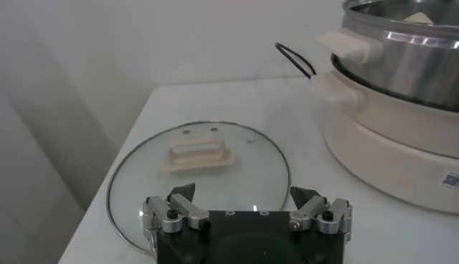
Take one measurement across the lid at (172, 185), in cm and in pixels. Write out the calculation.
True size ≈ 28.5 cm
Opposite edges: (107, 207), (280, 151)
Size in the image = √((280 - 107)² + (207 - 151)²) = 182 px
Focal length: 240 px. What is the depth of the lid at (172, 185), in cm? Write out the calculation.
Depth = focal length × true size / size in the image = 240 × 28.5 / 182 = 37.6 cm
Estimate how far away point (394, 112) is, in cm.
27.7
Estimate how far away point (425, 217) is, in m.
0.306
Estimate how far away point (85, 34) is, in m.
0.571
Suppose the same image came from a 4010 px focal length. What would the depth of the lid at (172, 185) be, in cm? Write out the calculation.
Depth = focal length × true size / size in the image = 4010 × 28.5 / 182 = 627.9 cm
